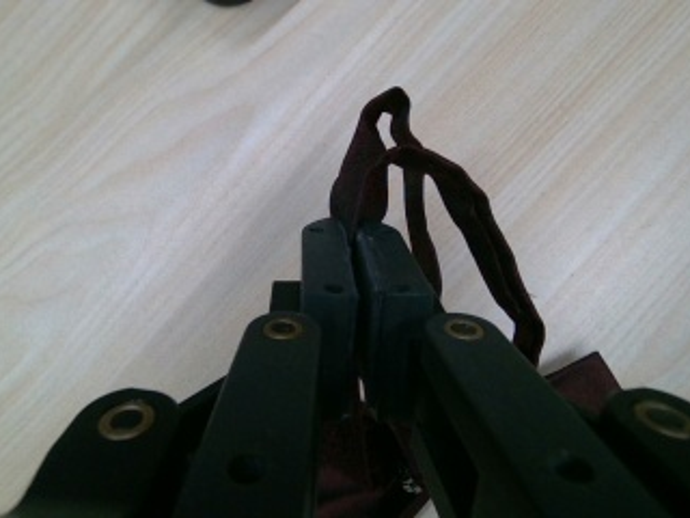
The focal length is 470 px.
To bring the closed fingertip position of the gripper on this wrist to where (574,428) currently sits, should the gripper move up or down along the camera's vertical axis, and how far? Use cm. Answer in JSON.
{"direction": "down", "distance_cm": 1.8}

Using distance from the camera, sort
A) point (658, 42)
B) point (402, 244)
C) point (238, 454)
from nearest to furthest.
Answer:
point (238, 454)
point (402, 244)
point (658, 42)

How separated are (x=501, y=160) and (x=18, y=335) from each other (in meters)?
0.19

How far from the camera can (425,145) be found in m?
0.18

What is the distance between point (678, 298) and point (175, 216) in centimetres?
18.6

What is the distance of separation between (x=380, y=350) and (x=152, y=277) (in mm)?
117

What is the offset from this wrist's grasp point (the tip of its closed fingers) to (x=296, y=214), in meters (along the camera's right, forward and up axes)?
(-0.021, 0.065, 0.019)

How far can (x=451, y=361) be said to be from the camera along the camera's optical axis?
70 mm

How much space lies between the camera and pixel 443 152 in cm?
18.1

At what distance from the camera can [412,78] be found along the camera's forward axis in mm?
186

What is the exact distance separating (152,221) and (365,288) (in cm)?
11.5

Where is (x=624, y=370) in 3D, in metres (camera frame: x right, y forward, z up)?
(0.098, 0.170, -0.039)

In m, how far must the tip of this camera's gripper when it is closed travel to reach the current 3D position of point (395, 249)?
0.01

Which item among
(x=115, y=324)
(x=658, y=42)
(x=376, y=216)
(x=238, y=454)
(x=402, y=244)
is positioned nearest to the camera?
(x=238, y=454)

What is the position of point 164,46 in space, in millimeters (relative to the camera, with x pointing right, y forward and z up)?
(-74, 187, 87)

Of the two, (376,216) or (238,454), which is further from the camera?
(376,216)

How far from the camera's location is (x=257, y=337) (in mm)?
74

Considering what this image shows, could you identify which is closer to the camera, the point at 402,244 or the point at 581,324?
the point at 402,244

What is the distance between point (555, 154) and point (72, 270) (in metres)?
0.19

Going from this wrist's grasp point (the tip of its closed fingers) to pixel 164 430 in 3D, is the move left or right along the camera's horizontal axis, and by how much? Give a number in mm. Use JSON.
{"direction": "left", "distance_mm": 25}

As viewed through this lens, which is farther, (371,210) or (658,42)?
(658,42)

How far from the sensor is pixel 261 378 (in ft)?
0.21

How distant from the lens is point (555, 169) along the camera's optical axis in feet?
0.59

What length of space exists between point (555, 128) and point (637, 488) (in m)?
0.16

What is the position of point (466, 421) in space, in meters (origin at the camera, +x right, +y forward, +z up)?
(0.016, 0.063, -0.022)

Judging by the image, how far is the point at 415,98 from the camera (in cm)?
18.5

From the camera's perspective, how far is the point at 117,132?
0.18m
